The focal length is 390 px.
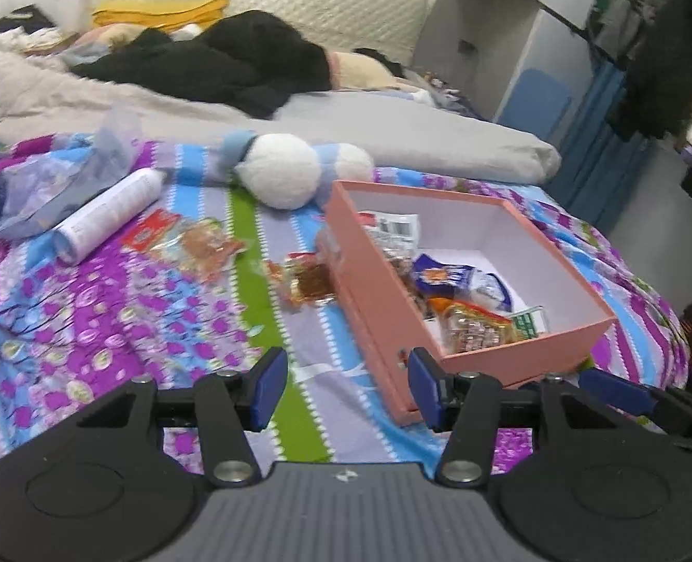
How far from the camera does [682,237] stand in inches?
66.49

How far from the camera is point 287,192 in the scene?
23.81 inches

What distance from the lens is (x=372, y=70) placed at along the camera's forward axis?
1.274 m

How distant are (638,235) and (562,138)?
86.9 cm

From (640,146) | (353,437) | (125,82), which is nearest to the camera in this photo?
(353,437)

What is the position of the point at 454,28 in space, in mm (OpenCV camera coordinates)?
(670, -1550, 1948)

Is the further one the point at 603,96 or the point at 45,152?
the point at 603,96

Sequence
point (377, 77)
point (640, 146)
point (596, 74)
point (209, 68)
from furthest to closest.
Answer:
point (596, 74) > point (640, 146) > point (377, 77) > point (209, 68)

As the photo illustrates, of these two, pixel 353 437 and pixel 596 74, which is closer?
pixel 353 437

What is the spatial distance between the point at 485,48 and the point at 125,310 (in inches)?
95.79

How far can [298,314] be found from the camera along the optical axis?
1.558 ft

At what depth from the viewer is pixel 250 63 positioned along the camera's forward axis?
868mm

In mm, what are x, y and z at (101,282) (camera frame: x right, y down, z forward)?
(-289, 4, 394)

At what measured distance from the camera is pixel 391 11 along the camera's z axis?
5.767 feet

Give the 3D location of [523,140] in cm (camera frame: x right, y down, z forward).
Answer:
(60.3, -47.3, 115.8)

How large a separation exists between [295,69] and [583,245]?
889mm

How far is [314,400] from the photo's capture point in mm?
390

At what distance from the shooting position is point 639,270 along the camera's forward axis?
2.011 metres

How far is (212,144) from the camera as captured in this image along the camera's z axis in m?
0.652

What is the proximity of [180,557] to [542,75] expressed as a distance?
89.74 inches

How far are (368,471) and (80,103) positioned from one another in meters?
0.858

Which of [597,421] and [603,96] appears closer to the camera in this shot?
[597,421]

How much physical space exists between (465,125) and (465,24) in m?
1.404
